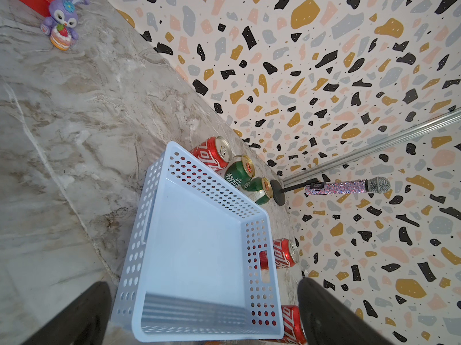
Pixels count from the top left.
Planning a pinch grasp: is the red can at (213, 152) narrower than the 24 millimetres finger gap? Return JSON. -> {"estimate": false}
If I'm looking through this camera, how far away is the bright green can at (240, 173), in millimetres? Roughly is fine. Return JSON. -> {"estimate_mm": 416}
